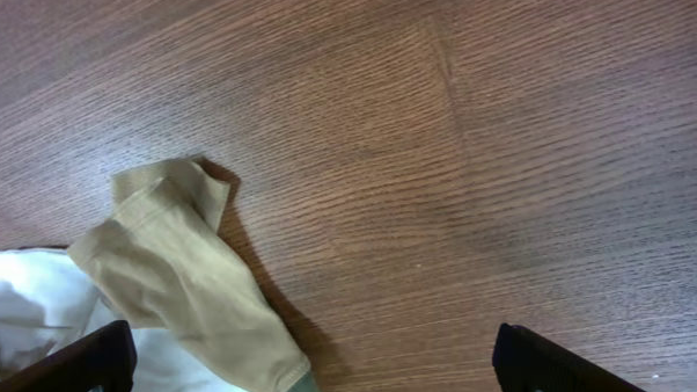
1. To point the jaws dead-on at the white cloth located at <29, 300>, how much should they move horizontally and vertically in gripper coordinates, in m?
Left: 0.196 m, down: 0.091 m.
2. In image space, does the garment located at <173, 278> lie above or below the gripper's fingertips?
Above.
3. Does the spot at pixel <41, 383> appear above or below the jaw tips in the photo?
Below.
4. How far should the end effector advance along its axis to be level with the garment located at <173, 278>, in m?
Roughly 0.099 m.
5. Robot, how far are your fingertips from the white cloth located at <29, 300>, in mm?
Roughly 250 mm.
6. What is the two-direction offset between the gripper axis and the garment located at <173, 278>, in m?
Left: 0.084 m, down: 0.053 m.
